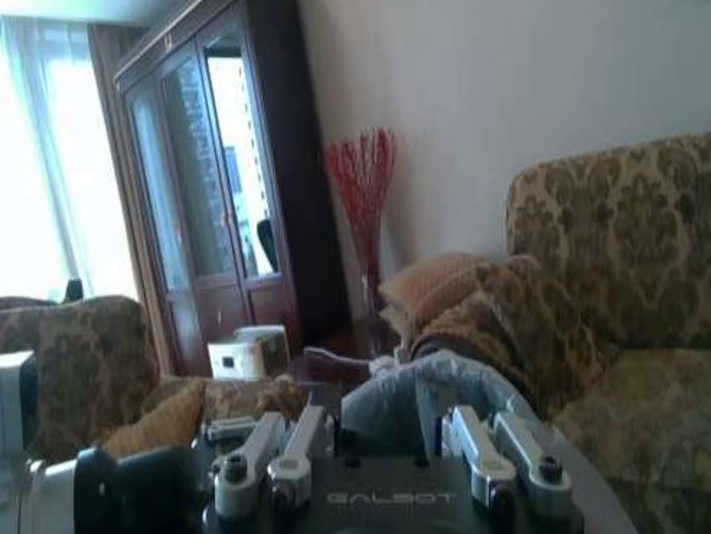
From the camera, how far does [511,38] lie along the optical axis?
2.05m

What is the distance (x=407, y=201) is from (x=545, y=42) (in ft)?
2.89

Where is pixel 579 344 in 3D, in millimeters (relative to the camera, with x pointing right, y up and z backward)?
(694, -178, -1458)

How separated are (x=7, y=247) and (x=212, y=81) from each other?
1.75 metres

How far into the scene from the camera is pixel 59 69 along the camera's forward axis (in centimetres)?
333.8

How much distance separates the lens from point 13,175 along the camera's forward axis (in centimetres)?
321.9

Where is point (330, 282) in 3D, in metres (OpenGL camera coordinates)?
(-0.143, -0.064, -2.784)

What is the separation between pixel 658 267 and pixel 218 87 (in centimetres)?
231.2

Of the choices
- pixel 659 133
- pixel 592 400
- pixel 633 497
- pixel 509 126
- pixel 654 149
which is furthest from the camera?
pixel 509 126

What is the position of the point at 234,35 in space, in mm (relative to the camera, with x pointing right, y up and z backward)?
(-662, 952, -2532)

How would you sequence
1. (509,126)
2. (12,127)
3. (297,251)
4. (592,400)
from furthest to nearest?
(12,127) > (297,251) > (509,126) > (592,400)

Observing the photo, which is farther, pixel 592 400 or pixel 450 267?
pixel 450 267

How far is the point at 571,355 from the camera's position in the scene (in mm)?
1418

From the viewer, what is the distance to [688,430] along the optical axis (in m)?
1.11

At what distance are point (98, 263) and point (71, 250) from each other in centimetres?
19.9

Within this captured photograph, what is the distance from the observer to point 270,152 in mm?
2509

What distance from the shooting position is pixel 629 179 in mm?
1597

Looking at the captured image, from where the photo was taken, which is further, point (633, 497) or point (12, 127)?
point (12, 127)

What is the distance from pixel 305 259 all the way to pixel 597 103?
1548 mm

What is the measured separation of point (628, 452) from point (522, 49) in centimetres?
137.6

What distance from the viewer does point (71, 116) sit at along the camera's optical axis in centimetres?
338.4

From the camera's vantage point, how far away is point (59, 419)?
1.42 meters

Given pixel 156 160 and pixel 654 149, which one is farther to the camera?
pixel 156 160
